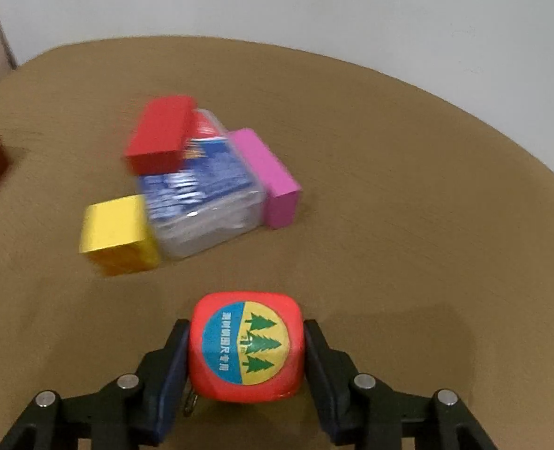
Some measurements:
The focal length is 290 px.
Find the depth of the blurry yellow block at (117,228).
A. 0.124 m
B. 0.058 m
A. 0.124 m
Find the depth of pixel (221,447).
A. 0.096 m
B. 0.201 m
A. 0.096 m
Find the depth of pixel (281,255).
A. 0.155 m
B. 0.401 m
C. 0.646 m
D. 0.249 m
A. 0.155 m
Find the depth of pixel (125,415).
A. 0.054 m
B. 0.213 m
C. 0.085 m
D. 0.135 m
A. 0.054 m
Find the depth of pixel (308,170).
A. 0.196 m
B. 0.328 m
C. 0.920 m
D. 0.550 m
A. 0.196 m
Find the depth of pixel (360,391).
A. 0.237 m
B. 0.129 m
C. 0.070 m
C. 0.070 m
